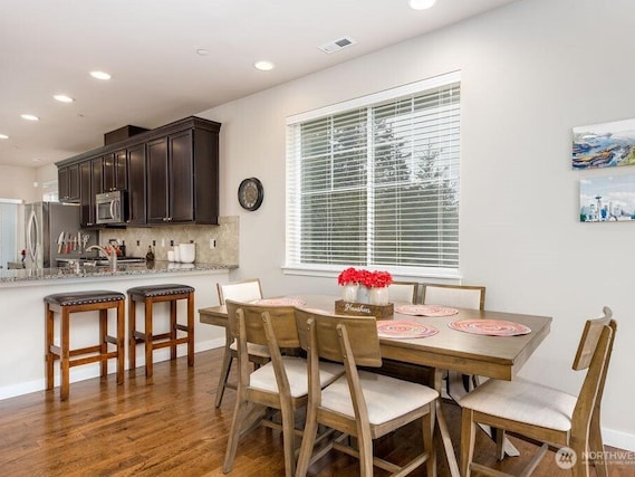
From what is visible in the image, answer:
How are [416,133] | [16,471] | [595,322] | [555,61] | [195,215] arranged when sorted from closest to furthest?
[595,322] < [16,471] < [555,61] < [416,133] < [195,215]

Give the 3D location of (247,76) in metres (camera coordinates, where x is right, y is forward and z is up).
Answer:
(-0.68, 3.98, 1.56)

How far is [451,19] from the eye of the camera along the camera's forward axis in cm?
300

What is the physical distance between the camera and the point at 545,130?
2681 mm

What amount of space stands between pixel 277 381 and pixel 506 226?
6.13 feet

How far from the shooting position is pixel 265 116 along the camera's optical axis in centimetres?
436

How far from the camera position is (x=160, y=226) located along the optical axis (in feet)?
18.3

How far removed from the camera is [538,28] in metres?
2.71

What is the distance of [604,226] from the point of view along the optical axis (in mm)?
2472

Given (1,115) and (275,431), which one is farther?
(1,115)

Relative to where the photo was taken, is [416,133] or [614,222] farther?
[416,133]

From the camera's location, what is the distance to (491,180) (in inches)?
114

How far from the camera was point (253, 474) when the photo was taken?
82.9 inches

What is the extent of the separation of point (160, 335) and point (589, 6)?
13.3 feet

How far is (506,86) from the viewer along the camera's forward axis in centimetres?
285

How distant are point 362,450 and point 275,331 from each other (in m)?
0.66

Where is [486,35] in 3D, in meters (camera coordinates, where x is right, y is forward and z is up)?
(1.18, 2.92, 1.42)

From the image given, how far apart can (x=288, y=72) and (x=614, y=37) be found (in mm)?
2506

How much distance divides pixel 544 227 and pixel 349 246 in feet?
5.24

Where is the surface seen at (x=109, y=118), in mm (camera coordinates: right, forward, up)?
(-2708, 5324, 1557)

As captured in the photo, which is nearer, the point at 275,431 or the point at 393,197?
the point at 275,431

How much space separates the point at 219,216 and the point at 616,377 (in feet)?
12.9

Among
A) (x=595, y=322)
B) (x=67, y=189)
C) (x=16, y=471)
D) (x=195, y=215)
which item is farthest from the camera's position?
(x=67, y=189)
